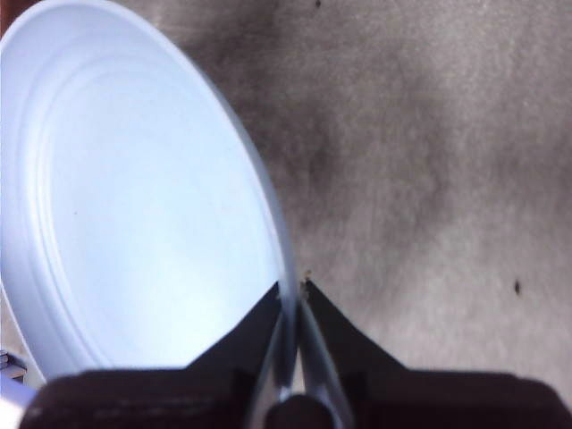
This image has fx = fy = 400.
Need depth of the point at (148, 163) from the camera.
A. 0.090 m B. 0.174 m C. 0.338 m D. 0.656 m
B
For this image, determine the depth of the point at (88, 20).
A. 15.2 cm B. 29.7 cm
A
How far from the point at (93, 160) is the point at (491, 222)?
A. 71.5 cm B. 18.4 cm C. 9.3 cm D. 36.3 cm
B
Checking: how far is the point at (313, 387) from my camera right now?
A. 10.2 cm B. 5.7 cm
A
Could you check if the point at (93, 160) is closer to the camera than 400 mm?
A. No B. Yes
B
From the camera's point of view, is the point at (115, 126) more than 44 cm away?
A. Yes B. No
B
